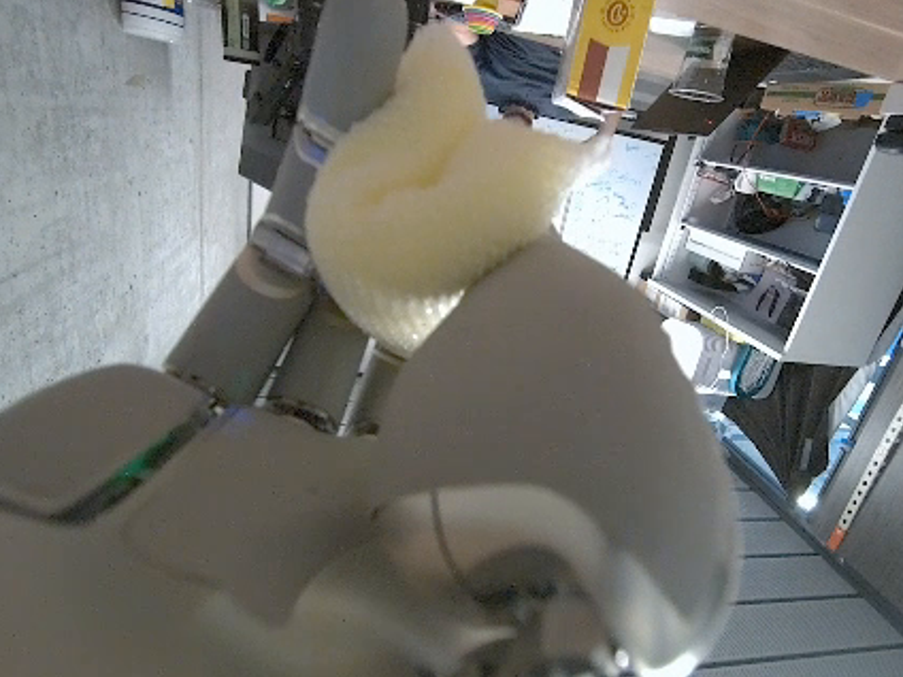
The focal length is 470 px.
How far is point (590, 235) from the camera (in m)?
2.343
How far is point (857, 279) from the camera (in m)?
1.779
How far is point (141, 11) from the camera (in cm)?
90.3
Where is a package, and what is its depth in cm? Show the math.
Position in the image: (612, 39)
Edge pixels: (574, 6), (648, 23)
Size in pixels = √((648 − 574)² + (23 − 6)²) = 76 px
Physical size ≈ 4.9 cm
Depth = focal length × physical size ÷ size in pixels = 470 × 4.9 ÷ 76 = 30.3 cm
